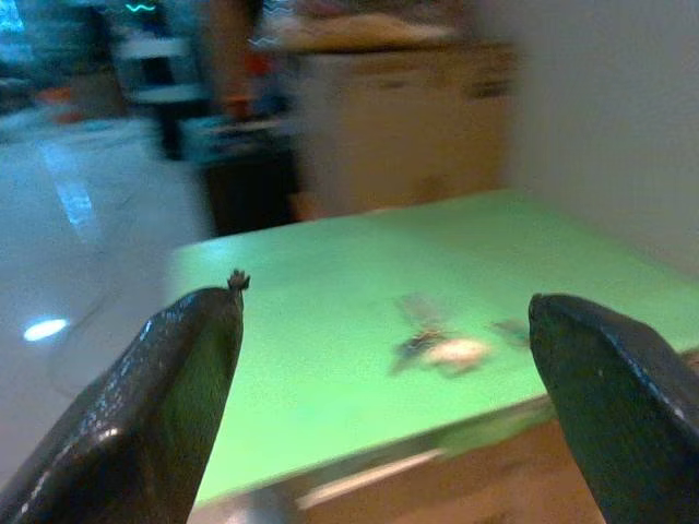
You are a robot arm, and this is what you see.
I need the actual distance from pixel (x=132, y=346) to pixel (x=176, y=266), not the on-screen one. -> Pixel (x=132, y=346) and pixel (x=176, y=266) are 63.3 cm apart.
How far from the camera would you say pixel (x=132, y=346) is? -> From the lens, pixel (x=132, y=346) is about 7.2 cm away.
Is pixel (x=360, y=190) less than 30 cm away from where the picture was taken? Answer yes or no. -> No
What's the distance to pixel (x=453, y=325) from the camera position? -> Pixel (x=453, y=325) has a depth from the camera of 48.3 cm.
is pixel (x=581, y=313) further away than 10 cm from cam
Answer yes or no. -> No
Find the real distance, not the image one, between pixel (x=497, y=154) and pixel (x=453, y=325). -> The actual distance between pixel (x=497, y=154) and pixel (x=453, y=325) is close to 47.3 cm.
